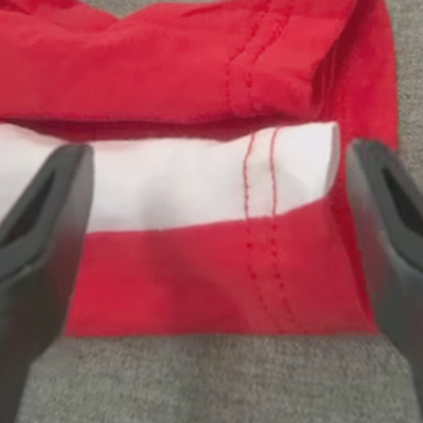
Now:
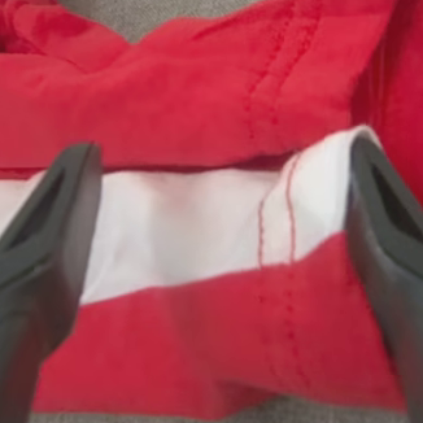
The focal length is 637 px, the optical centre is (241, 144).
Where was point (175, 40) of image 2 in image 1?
[164, 20]
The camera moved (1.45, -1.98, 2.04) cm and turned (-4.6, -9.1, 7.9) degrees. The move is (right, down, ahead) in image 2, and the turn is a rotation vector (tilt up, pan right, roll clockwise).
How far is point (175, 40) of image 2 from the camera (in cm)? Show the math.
Same point in image 1: (164, 20)
Lens distortion: small
With the camera's turn undone = (164, 20) rotated by (4.6, 9.1, -7.9) degrees = (245, -28)
Disparity in x = 245 - 175 = 70 px
Pixels from centre = 245 - 241 = 4 px
Depth = (focal length · move right - pixels from centre · move ahead) / disparity = (637 · 1.45 - 4 · 2.04) / 70 = (923.65 - 8.16) / 70 = 915.49 / 70 = 13.1 cm
